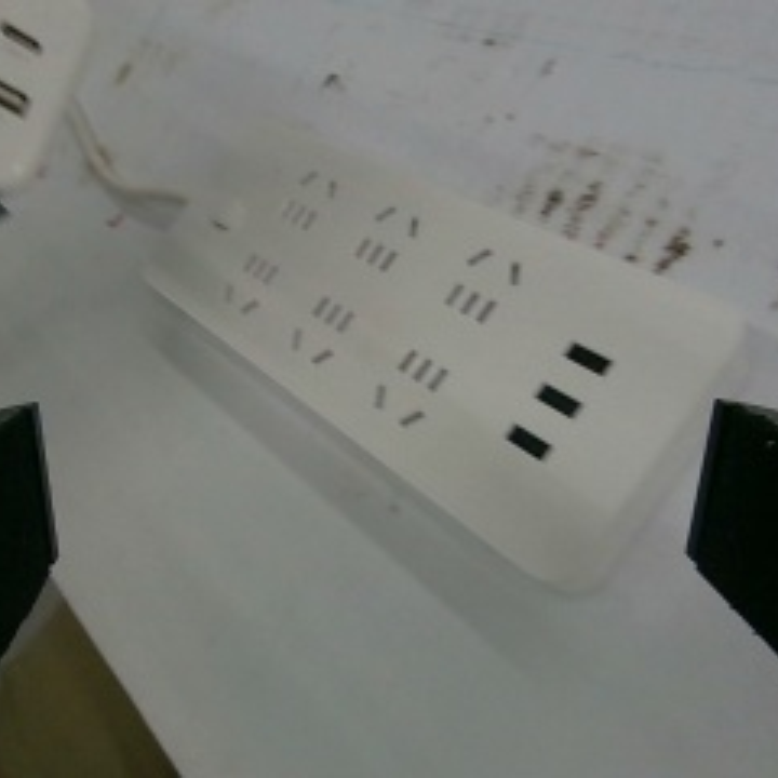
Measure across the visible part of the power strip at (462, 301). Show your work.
Real span ≈ 8.4 cm
Edges: (358, 443), (520, 224)
Apparent span = √((520 - 358)² + (443 - 224)²) = 272 px
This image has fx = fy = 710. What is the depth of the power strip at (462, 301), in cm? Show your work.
Depth = focal length · real span / apparent span = 710 · 8.4 / 272 = 21.9 cm
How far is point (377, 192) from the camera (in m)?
0.253
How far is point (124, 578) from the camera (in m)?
0.291
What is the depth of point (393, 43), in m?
0.316
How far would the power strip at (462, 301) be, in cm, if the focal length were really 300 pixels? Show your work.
Depth = focal length · real span / apparent span = 300 · 8.4 / 272 = 9.3 cm
